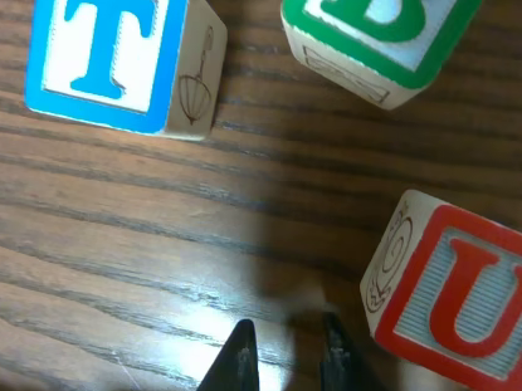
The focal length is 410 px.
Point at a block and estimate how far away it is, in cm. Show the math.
Pixel: (472, 289)
Endpoints: (435, 370), (500, 225)
Size in pixels = √((500 - 435)² + (370 - 225)²) = 159 px
Physical size ≈ 3.0 cm
Depth = focal length × physical size / size in pixels = 410 × 3.0 / 159 = 7.7 cm
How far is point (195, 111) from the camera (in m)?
0.092
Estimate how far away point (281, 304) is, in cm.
11.1
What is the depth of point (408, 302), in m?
0.076
